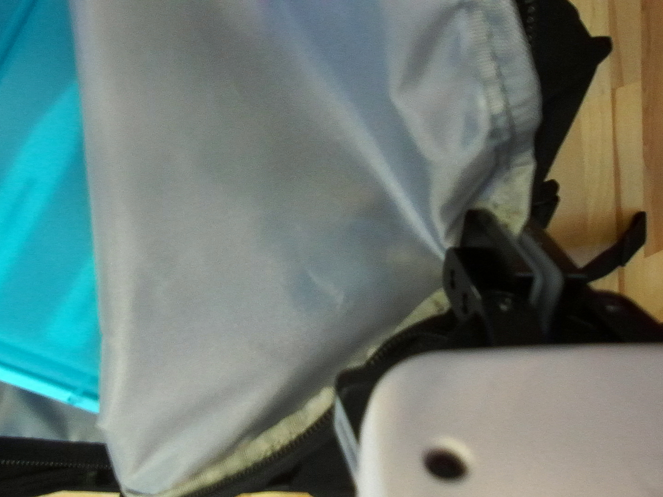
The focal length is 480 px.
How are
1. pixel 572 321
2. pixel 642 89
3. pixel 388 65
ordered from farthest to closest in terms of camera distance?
pixel 642 89, pixel 388 65, pixel 572 321

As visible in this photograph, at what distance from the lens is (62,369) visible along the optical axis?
0.204 meters

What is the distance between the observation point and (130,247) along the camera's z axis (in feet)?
0.483

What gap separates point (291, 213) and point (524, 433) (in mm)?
101

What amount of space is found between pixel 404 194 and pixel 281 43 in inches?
2.34

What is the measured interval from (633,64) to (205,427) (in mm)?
374

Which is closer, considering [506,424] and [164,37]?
[506,424]

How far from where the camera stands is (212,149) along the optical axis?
150 mm

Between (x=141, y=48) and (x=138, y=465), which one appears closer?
(x=141, y=48)

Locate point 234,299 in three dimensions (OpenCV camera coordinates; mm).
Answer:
(-32, 17, 157)

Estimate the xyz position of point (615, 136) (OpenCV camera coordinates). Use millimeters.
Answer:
(208, -82, 366)

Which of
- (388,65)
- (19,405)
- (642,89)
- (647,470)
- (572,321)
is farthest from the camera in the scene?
(642,89)

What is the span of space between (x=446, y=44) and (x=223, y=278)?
99mm

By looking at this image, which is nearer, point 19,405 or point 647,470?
point 647,470

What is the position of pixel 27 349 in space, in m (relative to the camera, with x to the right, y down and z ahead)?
(-0.126, 0.042, 0.195)

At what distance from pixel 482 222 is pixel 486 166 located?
1.7 centimetres

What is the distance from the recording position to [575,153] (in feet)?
1.174

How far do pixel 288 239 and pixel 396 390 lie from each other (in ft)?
0.270

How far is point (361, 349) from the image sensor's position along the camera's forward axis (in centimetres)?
16.6

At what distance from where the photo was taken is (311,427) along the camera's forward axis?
15.8 centimetres

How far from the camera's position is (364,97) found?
0.148 m

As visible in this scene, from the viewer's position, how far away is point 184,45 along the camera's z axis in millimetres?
139

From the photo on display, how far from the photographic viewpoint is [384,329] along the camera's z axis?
0.165 m
